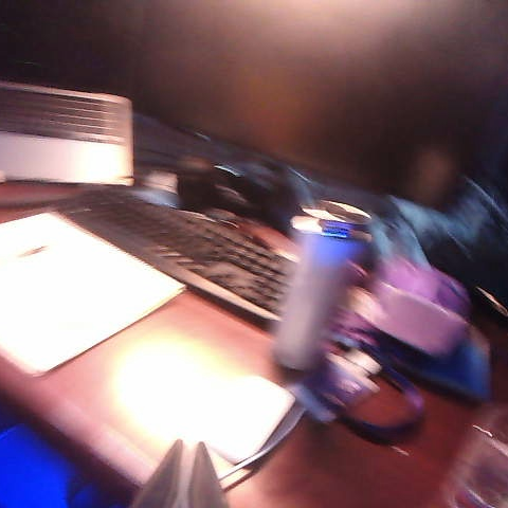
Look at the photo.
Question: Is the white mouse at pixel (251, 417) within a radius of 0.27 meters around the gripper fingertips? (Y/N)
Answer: N

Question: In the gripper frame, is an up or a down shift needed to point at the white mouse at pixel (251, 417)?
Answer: down

